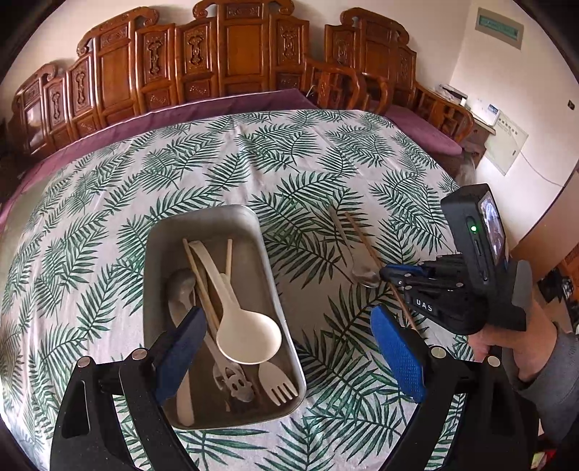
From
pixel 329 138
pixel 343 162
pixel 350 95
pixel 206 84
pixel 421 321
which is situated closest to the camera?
pixel 421 321

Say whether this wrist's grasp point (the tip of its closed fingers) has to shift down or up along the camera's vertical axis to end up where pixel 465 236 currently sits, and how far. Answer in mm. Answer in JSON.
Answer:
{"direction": "up", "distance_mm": 42}

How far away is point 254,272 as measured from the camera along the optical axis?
249 millimetres

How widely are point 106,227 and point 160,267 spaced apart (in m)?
0.169

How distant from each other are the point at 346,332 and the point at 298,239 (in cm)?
12.9

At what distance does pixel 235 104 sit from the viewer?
2.713 ft

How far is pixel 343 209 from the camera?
0.325 meters

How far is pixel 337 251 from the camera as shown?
279mm

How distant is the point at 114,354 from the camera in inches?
6.66

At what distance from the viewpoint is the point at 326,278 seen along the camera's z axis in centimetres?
25.5

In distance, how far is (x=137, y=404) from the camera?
0.045 m

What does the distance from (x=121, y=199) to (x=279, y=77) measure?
1.063 metres

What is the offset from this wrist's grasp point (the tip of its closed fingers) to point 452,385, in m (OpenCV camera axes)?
(0.058, 0.015, -0.079)

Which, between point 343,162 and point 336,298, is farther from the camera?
point 343,162

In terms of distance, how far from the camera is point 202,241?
25.9cm

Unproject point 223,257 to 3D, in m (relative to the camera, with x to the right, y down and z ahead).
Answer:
(-0.076, 0.013, 0.253)

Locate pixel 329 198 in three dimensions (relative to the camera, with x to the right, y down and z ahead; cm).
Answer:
(6.3, -7.4, 33.5)

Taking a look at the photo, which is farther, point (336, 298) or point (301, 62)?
point (301, 62)

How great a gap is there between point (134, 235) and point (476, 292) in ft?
1.283

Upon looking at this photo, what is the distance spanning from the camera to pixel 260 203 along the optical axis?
1.032 feet

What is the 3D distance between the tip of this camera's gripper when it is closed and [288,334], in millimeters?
46

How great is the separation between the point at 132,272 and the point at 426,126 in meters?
1.382

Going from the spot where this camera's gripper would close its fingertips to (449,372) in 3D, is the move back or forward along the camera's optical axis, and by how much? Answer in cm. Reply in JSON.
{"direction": "back", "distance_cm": 7.2}

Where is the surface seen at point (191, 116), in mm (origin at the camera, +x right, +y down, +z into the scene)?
(-410, -546, 752)

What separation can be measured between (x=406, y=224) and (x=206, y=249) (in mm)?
297

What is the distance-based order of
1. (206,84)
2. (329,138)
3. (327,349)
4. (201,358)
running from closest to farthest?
1. (201,358)
2. (327,349)
3. (329,138)
4. (206,84)

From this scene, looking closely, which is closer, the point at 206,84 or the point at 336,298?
the point at 336,298
